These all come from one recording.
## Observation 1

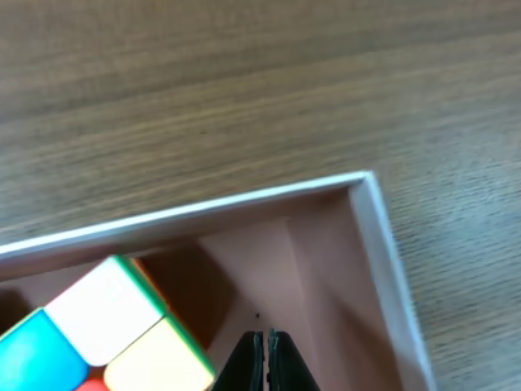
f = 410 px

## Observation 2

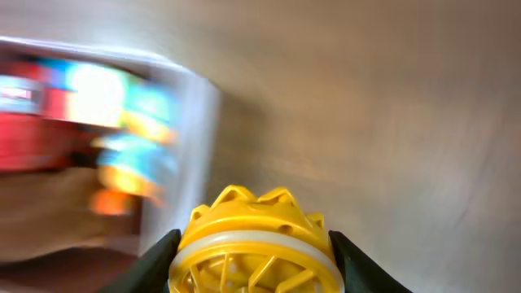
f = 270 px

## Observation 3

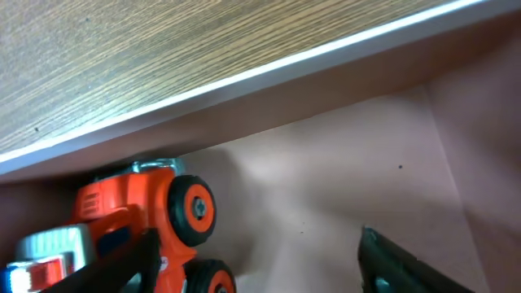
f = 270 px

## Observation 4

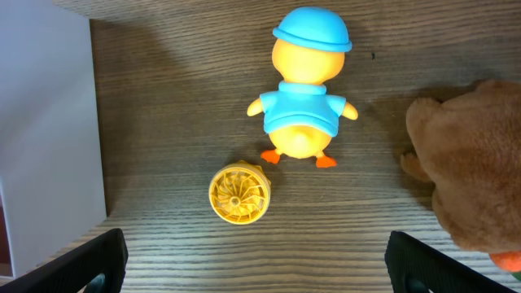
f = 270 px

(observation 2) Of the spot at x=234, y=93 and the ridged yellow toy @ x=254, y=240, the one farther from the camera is the spot at x=234, y=93.
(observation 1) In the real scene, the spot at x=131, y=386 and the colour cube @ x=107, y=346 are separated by 14 mm, point to point.
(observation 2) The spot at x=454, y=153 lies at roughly 240 mm from the camera.
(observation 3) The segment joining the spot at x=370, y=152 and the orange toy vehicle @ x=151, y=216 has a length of 111 mm.
